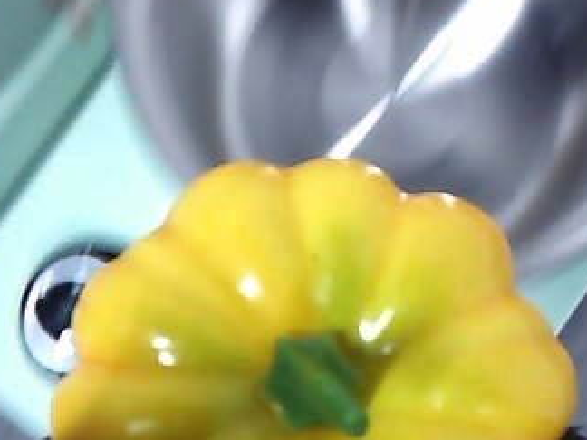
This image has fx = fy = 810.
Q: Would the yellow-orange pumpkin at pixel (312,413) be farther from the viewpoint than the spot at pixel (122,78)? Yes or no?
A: no
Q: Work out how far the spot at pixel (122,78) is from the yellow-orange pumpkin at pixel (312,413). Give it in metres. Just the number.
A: 0.135
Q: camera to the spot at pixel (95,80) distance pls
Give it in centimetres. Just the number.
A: 30.2
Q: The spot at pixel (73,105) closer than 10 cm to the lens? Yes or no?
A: no
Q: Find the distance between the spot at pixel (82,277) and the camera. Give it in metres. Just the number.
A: 0.269
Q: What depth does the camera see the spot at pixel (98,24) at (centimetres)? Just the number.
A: 28.4
